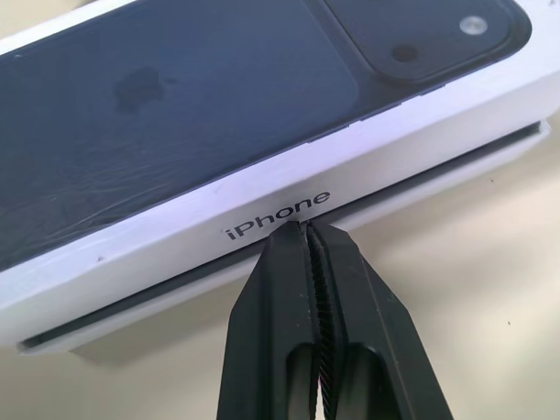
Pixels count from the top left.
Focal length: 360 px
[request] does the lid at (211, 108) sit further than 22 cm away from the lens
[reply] nope
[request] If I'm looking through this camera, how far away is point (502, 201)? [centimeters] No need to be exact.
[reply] around 12 cm
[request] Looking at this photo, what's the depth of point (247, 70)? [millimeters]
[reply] around 93 mm
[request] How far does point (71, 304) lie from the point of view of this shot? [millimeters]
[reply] around 87 mm
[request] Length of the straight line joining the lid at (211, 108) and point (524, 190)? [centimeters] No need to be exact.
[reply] around 11 cm
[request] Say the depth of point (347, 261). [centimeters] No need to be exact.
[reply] around 7 cm
